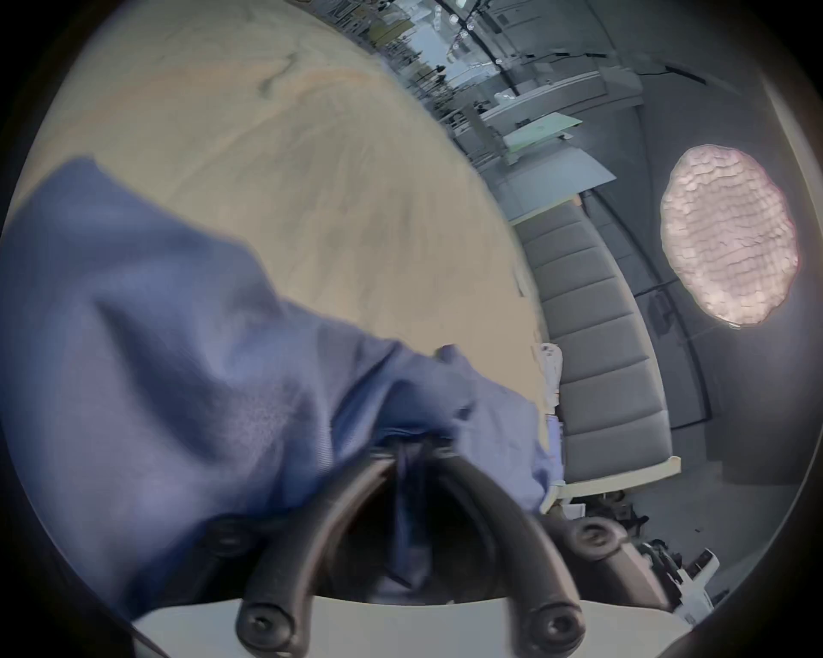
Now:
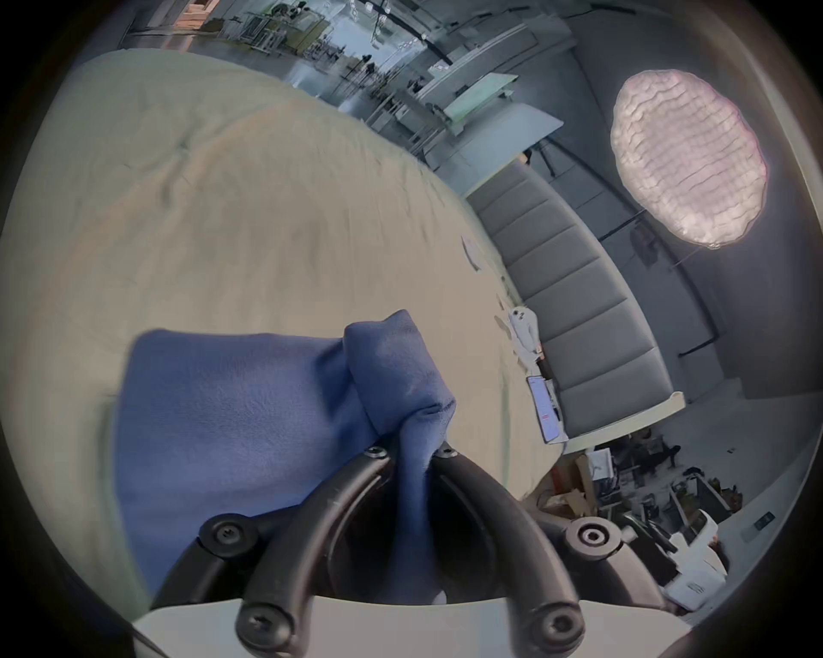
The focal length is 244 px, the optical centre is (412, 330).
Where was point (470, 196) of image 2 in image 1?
[517, 225]
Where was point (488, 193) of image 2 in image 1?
[537, 226]
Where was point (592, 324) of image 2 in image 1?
[611, 376]
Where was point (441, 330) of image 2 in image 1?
[489, 342]
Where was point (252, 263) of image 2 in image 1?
[338, 212]
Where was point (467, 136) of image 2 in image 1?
[519, 168]
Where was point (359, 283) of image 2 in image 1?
[430, 272]
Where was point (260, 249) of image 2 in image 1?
[348, 203]
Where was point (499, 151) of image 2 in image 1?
[551, 189]
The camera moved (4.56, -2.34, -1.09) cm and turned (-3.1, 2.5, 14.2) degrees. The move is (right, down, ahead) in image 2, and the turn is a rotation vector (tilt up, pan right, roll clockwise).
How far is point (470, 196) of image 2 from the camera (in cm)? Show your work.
In image 1: (517, 225)
Lens distortion: too large to triangulate
Depth ≈ 102.7 cm
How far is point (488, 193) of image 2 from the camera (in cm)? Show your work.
In image 1: (537, 226)
Lens distortion: too large to triangulate
Depth ≈ 95.3 cm
